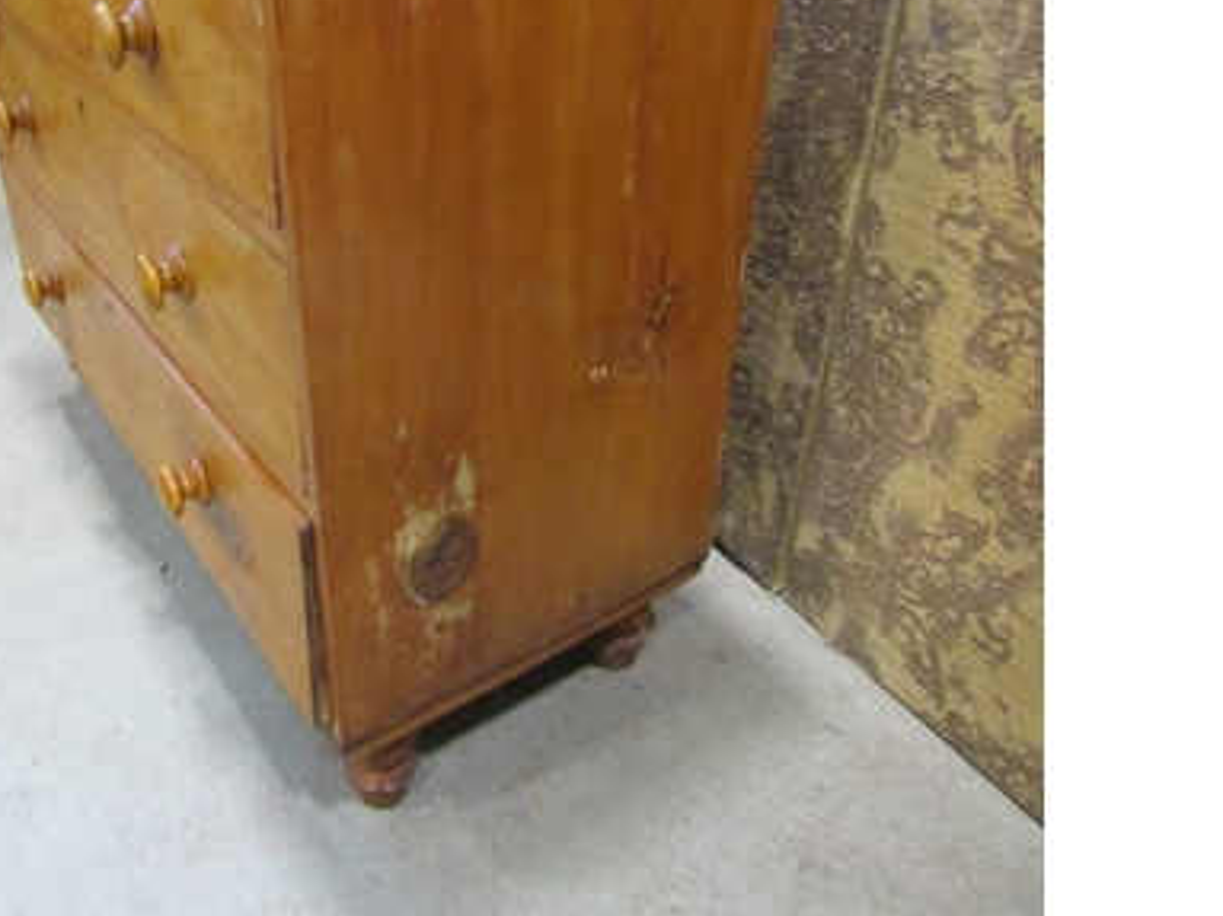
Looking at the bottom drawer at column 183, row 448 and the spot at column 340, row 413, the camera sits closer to the spot at column 340, row 413.
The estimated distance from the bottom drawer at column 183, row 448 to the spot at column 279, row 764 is 1.2ft.
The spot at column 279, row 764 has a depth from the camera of 5.3ft.
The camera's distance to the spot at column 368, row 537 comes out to 4.3ft.
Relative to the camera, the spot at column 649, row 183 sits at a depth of 4.4ft.
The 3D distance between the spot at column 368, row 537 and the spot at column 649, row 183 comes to 1.4ft.
